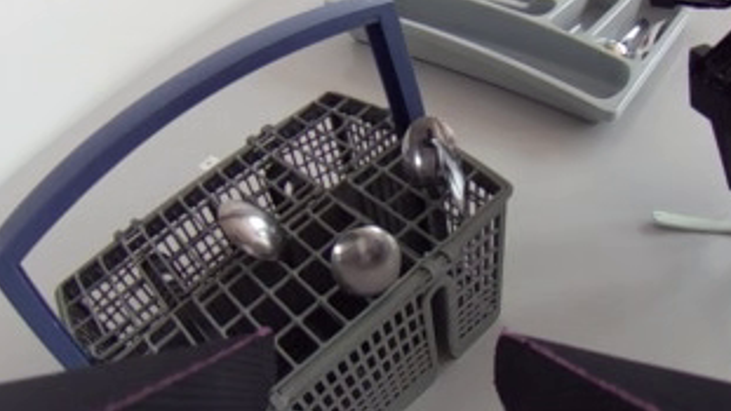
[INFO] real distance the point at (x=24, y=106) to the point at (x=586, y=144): 66 centimetres
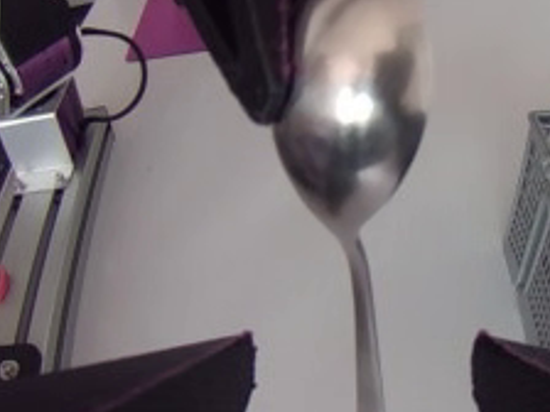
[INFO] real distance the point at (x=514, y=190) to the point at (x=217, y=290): 26 centimetres
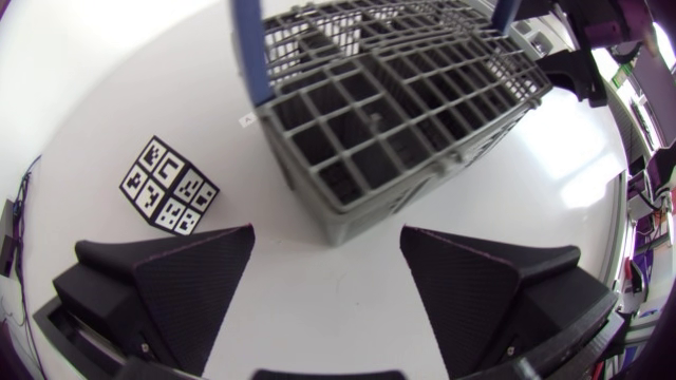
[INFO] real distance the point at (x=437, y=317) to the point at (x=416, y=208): 14 centimetres
